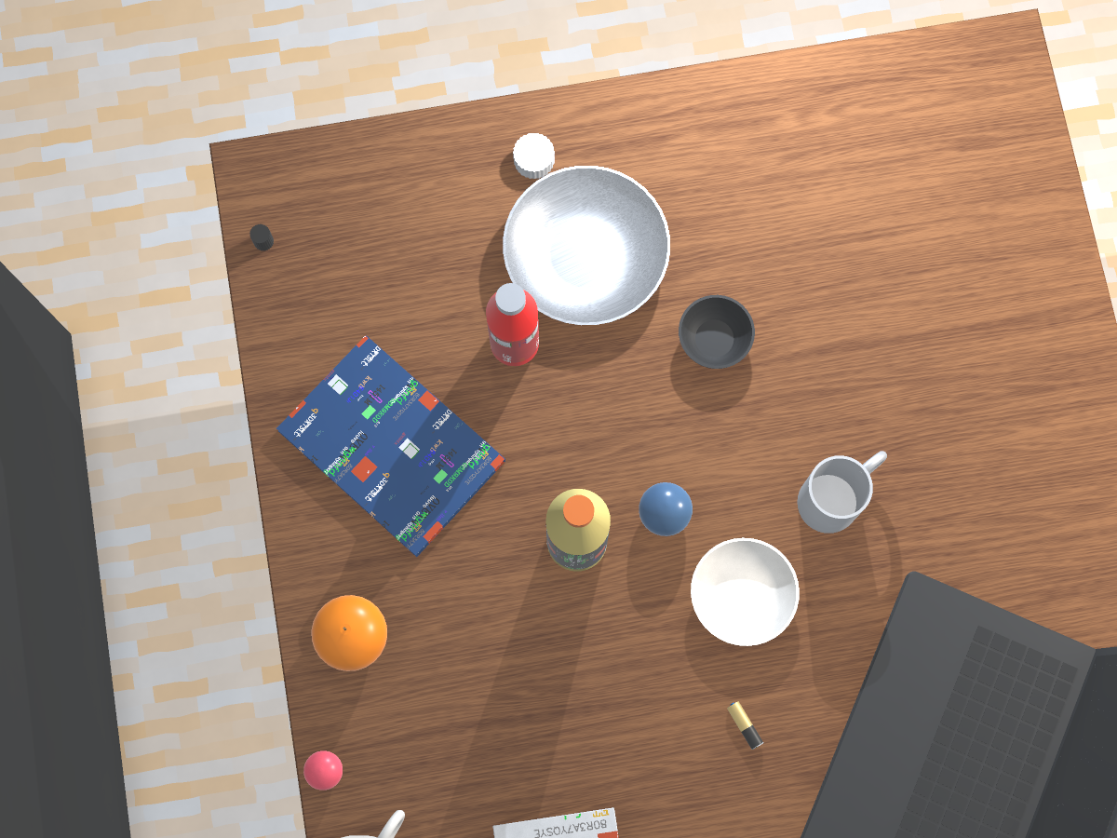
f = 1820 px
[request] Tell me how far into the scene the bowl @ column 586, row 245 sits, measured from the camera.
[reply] around 2.02 m
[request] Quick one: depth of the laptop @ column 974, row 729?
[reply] around 1.89 m
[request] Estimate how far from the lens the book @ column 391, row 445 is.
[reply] around 1.96 m
